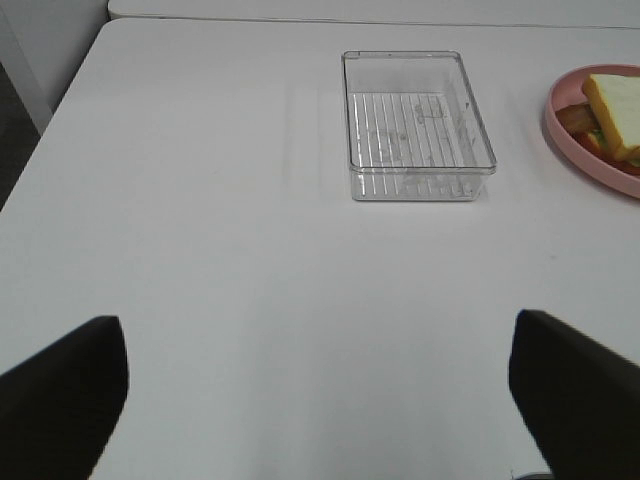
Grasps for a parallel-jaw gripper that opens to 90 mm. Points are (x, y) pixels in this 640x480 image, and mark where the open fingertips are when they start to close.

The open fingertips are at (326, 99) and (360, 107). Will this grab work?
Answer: Yes

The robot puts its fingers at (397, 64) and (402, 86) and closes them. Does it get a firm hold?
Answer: Yes

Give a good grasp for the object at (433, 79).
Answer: [[440, 116], [487, 121]]

